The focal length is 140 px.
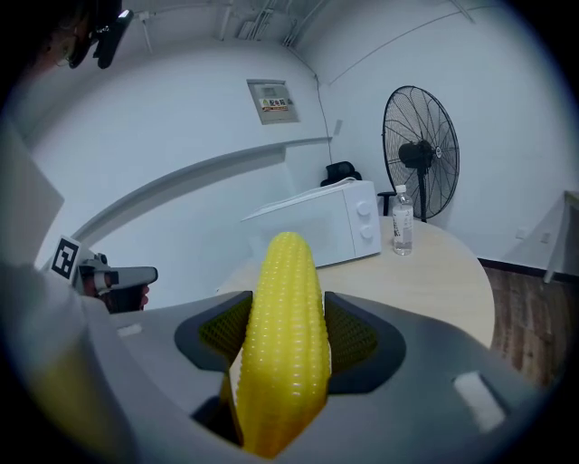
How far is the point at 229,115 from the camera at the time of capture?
0.91m

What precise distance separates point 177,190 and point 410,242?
1.49m

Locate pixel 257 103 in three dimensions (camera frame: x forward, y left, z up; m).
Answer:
(1.015, 0.310, 1.177)

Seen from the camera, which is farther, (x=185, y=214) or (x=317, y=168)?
(x=317, y=168)

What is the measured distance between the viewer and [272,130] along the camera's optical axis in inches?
43.19

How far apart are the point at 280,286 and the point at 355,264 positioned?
17.11 inches

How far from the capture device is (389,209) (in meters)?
1.18

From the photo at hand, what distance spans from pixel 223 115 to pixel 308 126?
86.4 cm

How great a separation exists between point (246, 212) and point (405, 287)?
1.22m

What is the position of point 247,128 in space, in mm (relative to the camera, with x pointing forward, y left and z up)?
(994, 365, 854)

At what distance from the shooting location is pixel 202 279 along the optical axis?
42.67 inches

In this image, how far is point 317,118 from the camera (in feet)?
4.27

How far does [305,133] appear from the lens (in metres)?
1.25

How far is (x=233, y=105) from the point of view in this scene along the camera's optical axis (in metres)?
0.90

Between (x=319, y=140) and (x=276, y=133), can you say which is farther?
(x=319, y=140)

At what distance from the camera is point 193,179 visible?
0.98 m

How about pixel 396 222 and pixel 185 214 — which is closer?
pixel 396 222

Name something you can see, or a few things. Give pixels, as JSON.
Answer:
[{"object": "cob", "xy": [285, 344]}, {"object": "table", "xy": [425, 281]}]
